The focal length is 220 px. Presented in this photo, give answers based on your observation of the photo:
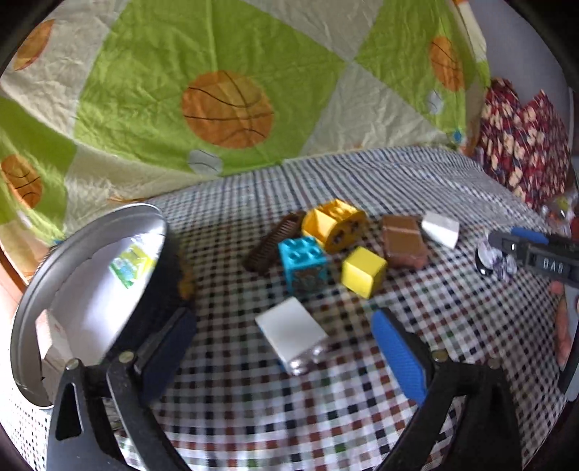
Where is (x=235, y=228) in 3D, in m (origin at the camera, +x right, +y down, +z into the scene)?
(-0.060, -0.024, 0.277)

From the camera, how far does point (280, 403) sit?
120 mm

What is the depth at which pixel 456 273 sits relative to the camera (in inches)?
6.87

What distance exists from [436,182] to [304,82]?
0.988 feet

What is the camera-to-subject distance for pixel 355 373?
0.129 m

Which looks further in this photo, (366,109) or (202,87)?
(366,109)

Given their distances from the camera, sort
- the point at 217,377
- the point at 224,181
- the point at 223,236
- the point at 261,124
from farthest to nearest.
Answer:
the point at 224,181 > the point at 261,124 > the point at 223,236 > the point at 217,377

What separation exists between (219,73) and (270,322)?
36.8 cm

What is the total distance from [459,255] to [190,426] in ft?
0.982

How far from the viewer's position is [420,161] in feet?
1.237

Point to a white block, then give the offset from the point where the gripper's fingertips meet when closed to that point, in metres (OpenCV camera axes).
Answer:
(290,326), offset (0.005, 0.015, 0.003)

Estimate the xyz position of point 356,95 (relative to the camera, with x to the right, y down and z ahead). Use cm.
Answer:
(14.7, -30.1, 34.7)

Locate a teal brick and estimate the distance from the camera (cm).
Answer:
(304,265), 16.4 cm

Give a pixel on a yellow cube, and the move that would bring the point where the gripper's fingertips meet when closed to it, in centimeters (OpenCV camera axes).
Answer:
(364,272), offset (6.3, -1.6, 3.2)

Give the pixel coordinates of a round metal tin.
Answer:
(91, 290)

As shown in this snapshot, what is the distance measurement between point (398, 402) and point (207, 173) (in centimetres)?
44.8

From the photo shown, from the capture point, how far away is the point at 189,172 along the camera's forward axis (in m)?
0.388

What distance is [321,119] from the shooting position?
1.224 feet

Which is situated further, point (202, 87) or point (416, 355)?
point (202, 87)

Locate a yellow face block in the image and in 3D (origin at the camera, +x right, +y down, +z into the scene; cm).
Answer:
(337, 225), at (4.9, -2.0, 19.5)

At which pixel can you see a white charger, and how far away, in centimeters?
(440, 228), 20.2 centimeters

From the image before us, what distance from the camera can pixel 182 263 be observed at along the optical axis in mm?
185

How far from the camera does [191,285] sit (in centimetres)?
19.0
